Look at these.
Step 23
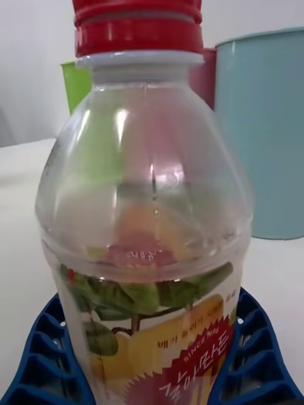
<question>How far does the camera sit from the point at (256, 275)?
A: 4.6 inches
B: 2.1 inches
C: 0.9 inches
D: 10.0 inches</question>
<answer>D</answer>
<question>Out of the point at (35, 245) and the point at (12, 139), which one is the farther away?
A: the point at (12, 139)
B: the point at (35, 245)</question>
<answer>A</answer>
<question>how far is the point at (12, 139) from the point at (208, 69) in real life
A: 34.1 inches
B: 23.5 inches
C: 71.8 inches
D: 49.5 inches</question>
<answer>D</answer>
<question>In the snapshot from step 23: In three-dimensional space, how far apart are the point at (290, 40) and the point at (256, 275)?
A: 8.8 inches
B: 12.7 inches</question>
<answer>A</answer>
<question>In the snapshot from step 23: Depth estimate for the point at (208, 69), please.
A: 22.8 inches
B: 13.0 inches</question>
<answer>B</answer>
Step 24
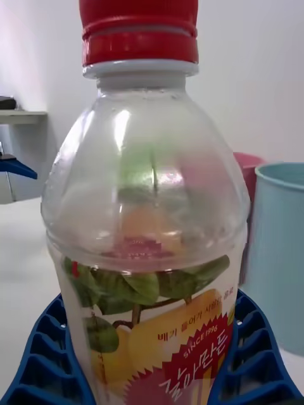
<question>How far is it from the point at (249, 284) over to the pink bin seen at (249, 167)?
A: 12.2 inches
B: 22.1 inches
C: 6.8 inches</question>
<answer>C</answer>
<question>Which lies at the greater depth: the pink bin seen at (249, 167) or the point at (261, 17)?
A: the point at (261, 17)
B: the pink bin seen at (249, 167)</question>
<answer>A</answer>
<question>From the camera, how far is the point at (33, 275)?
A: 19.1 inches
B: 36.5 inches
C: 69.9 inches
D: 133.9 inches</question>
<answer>A</answer>
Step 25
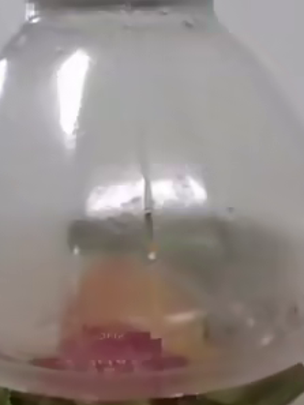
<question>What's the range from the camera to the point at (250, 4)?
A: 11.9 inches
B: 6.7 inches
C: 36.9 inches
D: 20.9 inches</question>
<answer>D</answer>
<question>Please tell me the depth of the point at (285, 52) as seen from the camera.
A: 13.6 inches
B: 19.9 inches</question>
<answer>B</answer>
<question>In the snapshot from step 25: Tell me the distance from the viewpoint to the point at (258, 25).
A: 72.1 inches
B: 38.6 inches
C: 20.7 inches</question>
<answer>C</answer>
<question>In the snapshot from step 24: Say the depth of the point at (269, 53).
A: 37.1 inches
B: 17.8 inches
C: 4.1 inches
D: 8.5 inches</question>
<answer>B</answer>
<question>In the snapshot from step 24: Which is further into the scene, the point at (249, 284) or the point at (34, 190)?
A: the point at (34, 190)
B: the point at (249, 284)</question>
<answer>A</answer>
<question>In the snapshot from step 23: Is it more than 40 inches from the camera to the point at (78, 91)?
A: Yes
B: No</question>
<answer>B</answer>
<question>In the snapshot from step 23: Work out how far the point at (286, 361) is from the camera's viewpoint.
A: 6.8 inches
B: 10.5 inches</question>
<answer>A</answer>
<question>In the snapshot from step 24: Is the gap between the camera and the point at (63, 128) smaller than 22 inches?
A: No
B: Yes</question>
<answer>A</answer>
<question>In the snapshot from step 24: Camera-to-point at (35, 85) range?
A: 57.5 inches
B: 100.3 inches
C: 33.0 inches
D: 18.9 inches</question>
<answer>A</answer>
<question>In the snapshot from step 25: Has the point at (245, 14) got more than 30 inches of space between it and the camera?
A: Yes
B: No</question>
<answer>B</answer>
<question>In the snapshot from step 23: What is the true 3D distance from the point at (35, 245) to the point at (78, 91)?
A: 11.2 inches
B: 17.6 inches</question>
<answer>A</answer>
